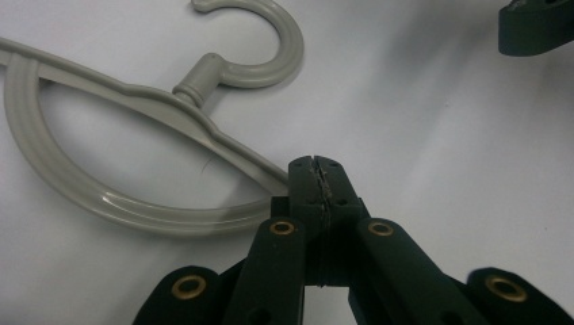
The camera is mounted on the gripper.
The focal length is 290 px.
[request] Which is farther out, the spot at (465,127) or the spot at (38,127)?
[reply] the spot at (465,127)
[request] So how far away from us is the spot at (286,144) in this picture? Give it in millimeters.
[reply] about 136 mm
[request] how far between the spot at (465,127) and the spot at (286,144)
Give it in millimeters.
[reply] about 103 mm
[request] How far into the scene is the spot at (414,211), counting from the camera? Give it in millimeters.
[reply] about 137 mm
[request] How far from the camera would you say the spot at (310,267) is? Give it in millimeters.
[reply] about 80 mm
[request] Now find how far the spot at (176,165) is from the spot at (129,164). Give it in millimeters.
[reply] about 18 mm
